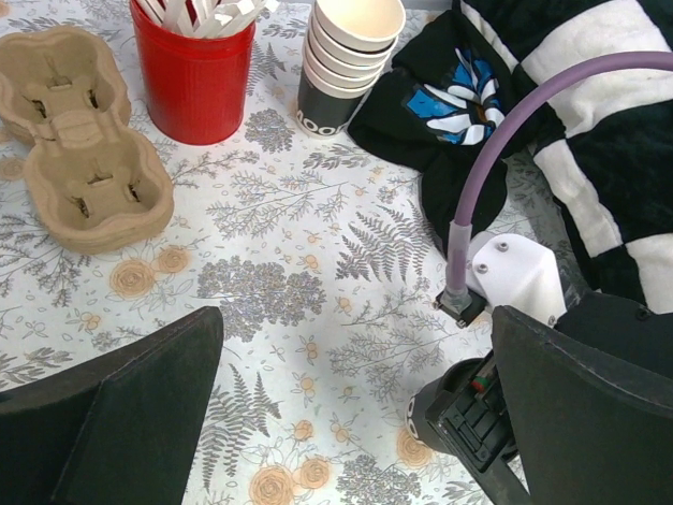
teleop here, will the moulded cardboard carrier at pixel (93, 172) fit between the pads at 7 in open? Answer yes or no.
Yes.
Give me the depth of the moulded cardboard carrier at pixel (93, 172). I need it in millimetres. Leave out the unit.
428
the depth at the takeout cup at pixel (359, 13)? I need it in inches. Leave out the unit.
16.9
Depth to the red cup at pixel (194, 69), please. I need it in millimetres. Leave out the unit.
414
